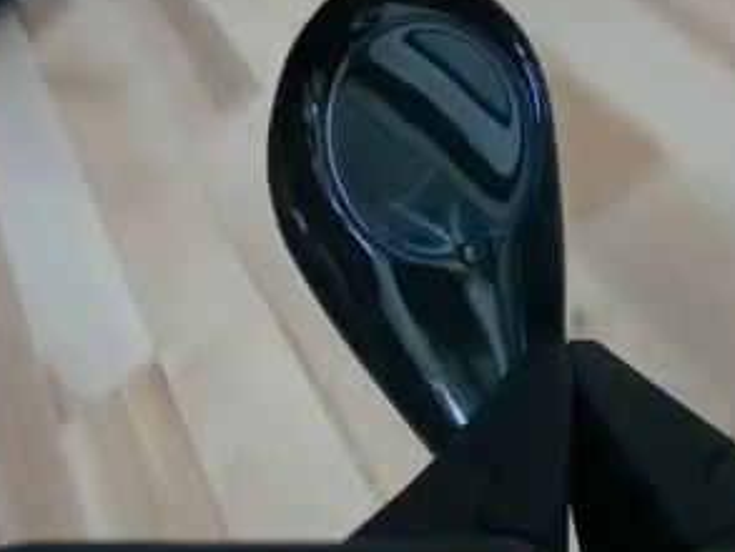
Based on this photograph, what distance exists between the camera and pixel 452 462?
0.234ft

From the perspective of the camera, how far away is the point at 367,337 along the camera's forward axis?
13.1cm

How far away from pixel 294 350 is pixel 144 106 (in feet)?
0.535

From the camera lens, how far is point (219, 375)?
28.8 centimetres

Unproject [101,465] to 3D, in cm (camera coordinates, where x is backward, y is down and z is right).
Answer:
(-29.4, 6.4, -8.8)

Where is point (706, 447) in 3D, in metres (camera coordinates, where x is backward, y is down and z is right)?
(-0.071, 0.016, 0.031)

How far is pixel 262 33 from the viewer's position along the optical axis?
366mm

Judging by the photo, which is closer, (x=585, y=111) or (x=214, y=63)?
(x=585, y=111)

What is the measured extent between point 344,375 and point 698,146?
0.132m

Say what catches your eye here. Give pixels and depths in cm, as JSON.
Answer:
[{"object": "teardrop plate", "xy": [417, 181], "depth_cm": 12.8}]

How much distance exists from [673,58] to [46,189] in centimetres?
27.6

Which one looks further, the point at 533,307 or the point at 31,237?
the point at 31,237

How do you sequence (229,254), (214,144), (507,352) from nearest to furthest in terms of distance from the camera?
(507,352) → (229,254) → (214,144)

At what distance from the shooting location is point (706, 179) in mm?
232

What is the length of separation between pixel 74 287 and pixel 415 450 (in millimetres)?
173

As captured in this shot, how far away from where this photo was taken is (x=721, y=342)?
0.686 feet

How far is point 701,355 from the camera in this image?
210 millimetres

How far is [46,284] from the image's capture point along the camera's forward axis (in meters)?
0.353
